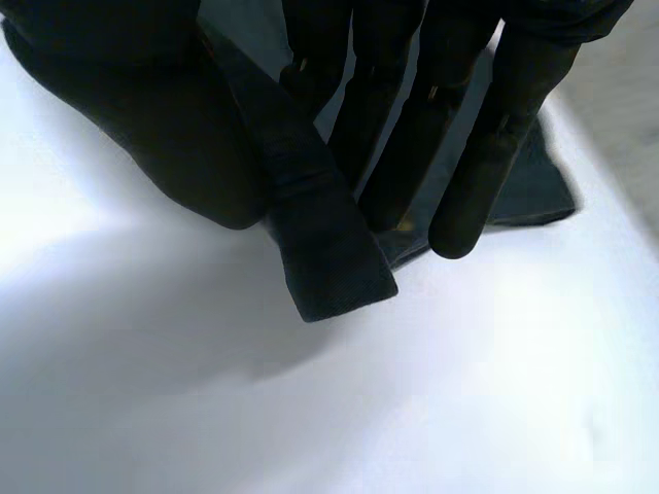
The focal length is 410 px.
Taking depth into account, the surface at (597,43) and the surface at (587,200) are 235 mm apart.
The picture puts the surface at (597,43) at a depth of 528 mm.
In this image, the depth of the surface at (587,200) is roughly 454 mm.
